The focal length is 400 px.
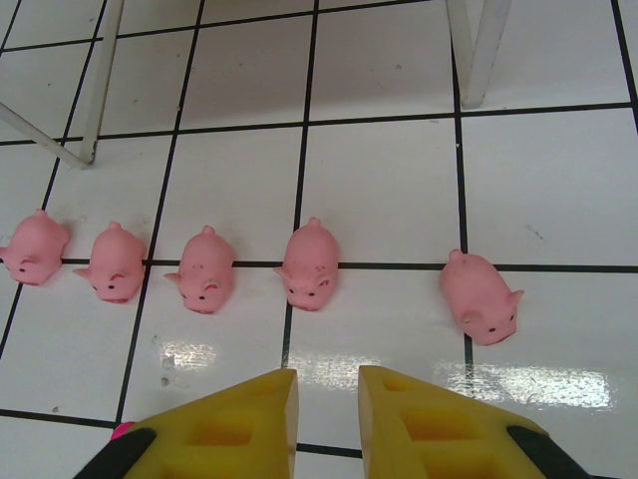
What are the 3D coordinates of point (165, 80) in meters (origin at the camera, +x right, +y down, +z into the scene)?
(-0.121, -0.130, 0.310)

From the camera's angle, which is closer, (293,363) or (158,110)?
(293,363)

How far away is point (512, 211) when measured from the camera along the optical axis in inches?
8.86

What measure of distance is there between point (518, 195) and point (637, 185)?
0.202 feet

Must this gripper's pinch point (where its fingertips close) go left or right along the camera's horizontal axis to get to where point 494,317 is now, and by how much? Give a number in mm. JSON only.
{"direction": "right", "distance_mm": 82}

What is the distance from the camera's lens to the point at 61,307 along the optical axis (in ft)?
0.87

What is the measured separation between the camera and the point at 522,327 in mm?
205

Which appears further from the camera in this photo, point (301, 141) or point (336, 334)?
point (301, 141)

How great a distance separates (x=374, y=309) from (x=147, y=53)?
0.28 meters

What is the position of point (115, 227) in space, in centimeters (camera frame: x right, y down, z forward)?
(-12.9, -1.1, 24.9)

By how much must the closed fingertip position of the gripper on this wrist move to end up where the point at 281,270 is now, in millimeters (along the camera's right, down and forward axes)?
(-22, -20, 117)

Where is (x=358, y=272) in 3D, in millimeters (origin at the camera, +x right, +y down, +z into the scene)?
(23, 17, 232)

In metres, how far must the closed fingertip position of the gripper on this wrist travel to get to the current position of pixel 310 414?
0.13

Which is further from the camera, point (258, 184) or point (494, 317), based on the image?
point (258, 184)

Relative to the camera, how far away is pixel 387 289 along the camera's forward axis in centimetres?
22.5

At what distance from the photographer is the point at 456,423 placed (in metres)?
0.07

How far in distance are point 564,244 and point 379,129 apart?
130mm

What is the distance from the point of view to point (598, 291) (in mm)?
203

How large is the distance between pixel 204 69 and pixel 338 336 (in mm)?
229

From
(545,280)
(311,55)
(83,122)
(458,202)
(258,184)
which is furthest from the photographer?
(83,122)

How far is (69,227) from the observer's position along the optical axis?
28.5 cm

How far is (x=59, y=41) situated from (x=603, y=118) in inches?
17.08

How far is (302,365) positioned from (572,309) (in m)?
0.15

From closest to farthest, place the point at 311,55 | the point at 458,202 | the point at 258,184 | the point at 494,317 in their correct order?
the point at 494,317
the point at 458,202
the point at 258,184
the point at 311,55

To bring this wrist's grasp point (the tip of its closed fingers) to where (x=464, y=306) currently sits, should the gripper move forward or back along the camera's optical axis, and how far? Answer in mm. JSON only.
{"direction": "forward", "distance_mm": 100}

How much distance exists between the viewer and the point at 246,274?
246mm

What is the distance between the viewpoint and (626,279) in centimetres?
20.2
